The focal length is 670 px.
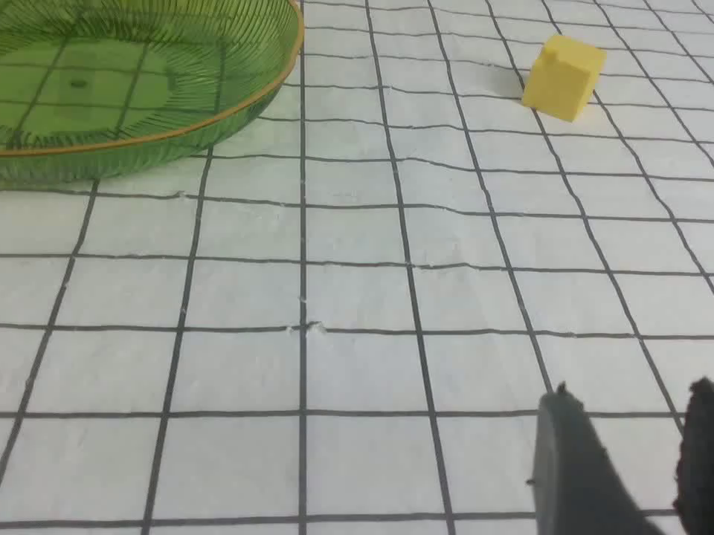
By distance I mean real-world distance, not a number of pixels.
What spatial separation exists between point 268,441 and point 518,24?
1.244ft

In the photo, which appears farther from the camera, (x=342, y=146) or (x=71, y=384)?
(x=342, y=146)

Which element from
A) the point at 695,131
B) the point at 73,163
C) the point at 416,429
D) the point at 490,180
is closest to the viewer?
the point at 416,429

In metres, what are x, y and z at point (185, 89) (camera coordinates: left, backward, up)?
(0.097, -0.387, 0.101)

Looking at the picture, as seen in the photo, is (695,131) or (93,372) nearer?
(93,372)

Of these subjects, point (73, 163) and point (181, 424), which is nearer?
point (181, 424)

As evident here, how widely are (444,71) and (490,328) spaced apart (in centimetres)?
21.4

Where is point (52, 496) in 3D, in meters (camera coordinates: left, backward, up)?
(0.095, -0.211, -0.071)

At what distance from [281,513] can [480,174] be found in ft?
0.685

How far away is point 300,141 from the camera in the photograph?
36.2cm

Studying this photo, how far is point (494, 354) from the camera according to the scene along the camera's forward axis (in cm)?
26.7

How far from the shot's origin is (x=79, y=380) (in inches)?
9.56

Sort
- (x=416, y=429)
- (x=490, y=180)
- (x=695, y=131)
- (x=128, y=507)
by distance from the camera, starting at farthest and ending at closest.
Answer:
1. (x=695, y=131)
2. (x=490, y=180)
3. (x=416, y=429)
4. (x=128, y=507)

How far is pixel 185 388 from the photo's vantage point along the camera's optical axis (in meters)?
0.244

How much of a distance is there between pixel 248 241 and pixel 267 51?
15.3 cm

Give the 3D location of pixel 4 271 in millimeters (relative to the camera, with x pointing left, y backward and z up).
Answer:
(143, -277, -2)

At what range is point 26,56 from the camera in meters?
0.398

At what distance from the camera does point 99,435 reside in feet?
0.748

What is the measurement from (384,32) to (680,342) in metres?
0.289

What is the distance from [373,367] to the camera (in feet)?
0.844

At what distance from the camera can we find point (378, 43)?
450 millimetres

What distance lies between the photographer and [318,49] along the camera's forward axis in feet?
1.431

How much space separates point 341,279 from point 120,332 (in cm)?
9.1
